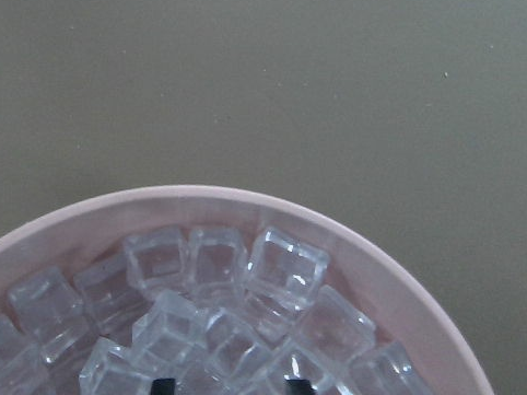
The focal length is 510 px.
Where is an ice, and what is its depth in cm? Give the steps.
Position in the image: (287, 268)
Opposite edges: (251, 254), (319, 284)
Span in pixels = √((319 - 251)² + (284 - 254)²) = 74 px
Physical span ≈ 2.6 cm
Depth = focal length · physical span / span in pixels = 510 · 2.6 / 74 = 17.9 cm
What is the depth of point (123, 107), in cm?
24.9
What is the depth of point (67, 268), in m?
0.191
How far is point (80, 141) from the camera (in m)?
0.244
